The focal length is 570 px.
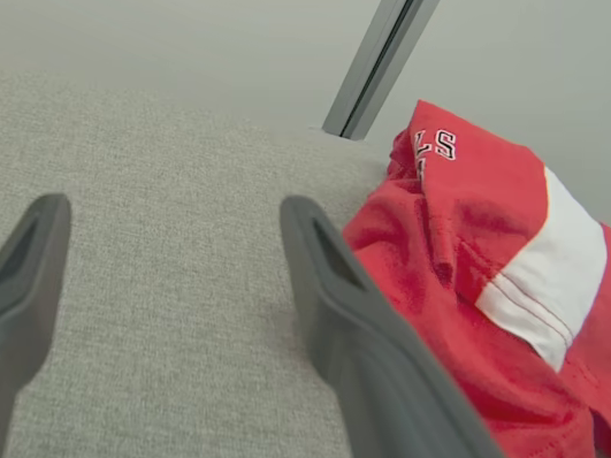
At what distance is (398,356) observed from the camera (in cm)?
7.7

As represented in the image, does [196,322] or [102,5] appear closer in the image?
[196,322]

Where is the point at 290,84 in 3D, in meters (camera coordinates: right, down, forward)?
(-0.018, -0.188, 0.736)

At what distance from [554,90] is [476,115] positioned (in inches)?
3.91

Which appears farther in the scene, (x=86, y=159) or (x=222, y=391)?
(x=86, y=159)

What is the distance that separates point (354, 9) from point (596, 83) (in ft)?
1.11

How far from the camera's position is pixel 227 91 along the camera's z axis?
2.385 ft

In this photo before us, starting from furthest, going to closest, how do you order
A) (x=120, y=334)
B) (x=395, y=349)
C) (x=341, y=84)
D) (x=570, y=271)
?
(x=341, y=84), (x=570, y=271), (x=120, y=334), (x=395, y=349)

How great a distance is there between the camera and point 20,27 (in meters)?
0.64

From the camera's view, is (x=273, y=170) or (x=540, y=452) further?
(x=273, y=170)

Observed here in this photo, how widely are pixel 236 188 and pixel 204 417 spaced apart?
5.97 inches

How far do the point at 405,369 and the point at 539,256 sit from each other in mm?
191

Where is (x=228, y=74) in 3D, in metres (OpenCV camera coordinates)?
(-0.097, -0.199, 0.714)

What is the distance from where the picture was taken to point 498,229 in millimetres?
247

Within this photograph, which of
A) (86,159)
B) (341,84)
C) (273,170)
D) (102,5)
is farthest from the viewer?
(341,84)

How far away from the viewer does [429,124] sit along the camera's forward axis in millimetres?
302

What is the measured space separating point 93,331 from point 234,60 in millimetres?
555

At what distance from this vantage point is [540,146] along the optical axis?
84.0 cm

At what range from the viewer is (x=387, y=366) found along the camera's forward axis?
7.5 cm

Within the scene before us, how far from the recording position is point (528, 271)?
0.808 ft

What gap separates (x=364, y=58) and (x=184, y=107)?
39.4 centimetres

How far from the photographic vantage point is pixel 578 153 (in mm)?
861

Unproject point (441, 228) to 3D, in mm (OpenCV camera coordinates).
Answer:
(50, -1, 227)
